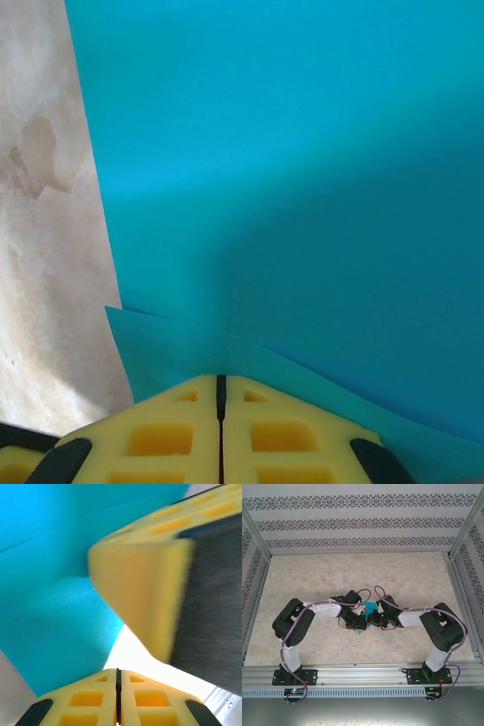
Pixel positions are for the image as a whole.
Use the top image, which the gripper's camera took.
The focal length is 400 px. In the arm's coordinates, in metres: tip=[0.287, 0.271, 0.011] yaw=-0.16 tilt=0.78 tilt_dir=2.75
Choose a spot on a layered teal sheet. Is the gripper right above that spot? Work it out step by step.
Layered teal sheet: at (352, 181)
Where the gripper would land: (230, 391)
Offset right in the picture ≈ 0.026 m
Offset up in the picture ≈ 0.052 m
Picture right, in the arm's axes = (cos(yaw), sin(yaw)) = (cos(-0.16), sin(-0.16)) = (0.987, -0.159)
Picture up, in the arm's axes = (-sin(yaw), cos(yaw)) = (0.159, 0.987)
Move = offset right × picture right + offset up × picture up = 0.026 × (0.987, -0.159) + 0.052 × (0.159, 0.987) = (0.034, 0.047) m
New position = tip + move = (0.287, 0.271) + (0.034, 0.047) = (0.321, 0.318) m
Length of the move = √(0.034² + 0.047²) = 0.058 m
Lined up (within 0.02 m)? 0.058 ≥ 0.02, so no
